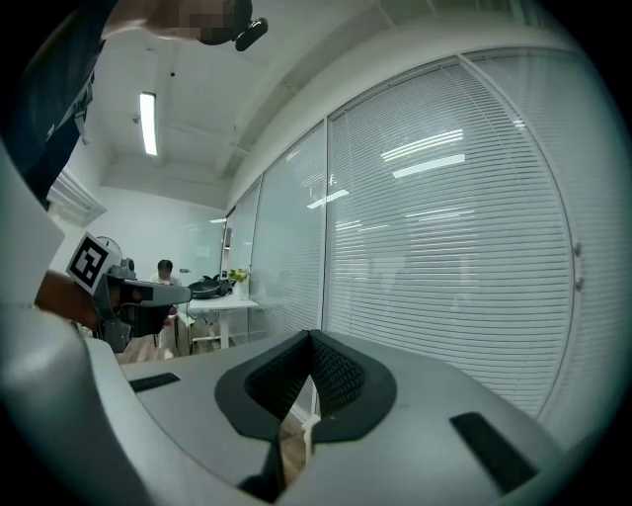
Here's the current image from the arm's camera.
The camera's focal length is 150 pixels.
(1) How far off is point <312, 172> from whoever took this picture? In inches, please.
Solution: I'd estimate 31.7 inches.
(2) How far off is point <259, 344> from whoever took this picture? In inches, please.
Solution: I'd estimate 3.1 inches.
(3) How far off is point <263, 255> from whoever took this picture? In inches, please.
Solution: I'd estimate 42.9 inches.
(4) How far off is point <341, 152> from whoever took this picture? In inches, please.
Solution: I'd estimate 26.2 inches.
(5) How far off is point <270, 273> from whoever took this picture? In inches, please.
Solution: I'd estimate 38.9 inches.
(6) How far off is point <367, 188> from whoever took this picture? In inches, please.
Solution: I'd estimate 21.7 inches.
